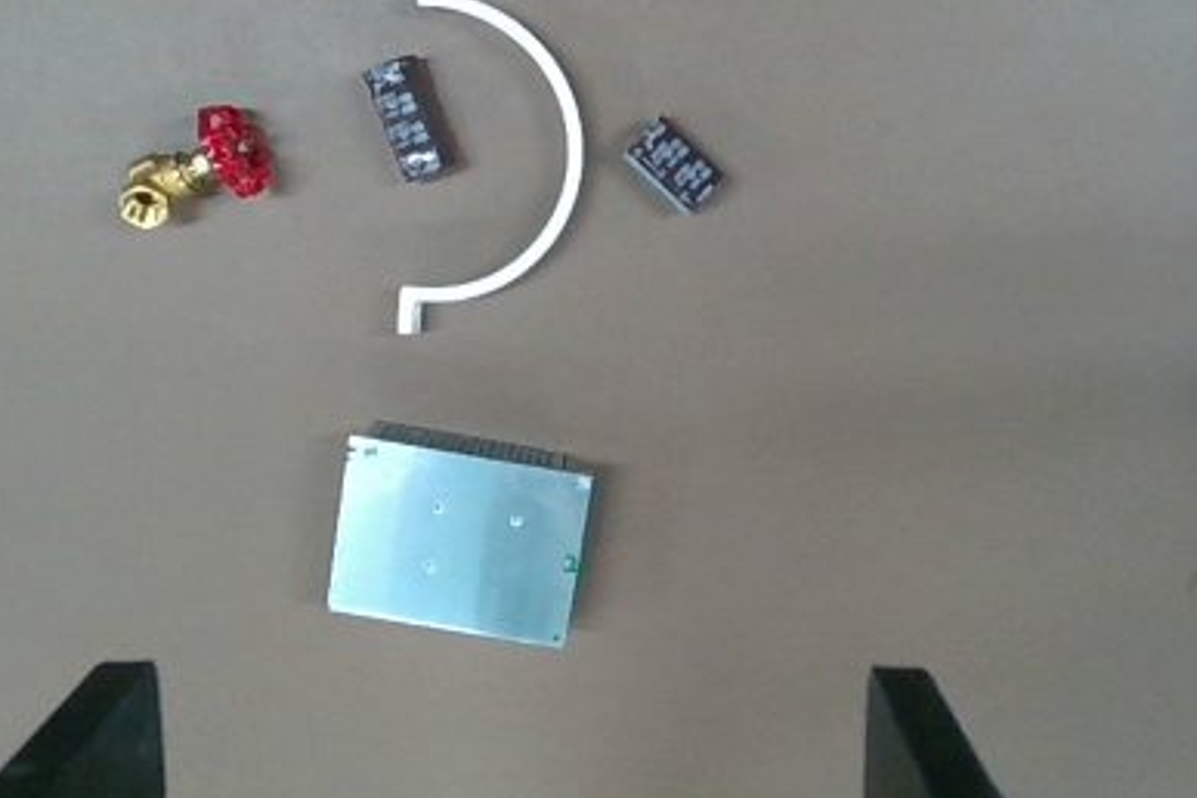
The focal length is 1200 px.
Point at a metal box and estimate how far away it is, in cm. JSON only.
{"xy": [459, 527], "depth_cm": 63.7}
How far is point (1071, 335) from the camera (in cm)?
65.4
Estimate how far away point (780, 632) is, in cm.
67.9
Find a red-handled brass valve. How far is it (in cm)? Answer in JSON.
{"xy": [230, 156], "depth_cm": 60.7}
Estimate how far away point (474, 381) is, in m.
0.665
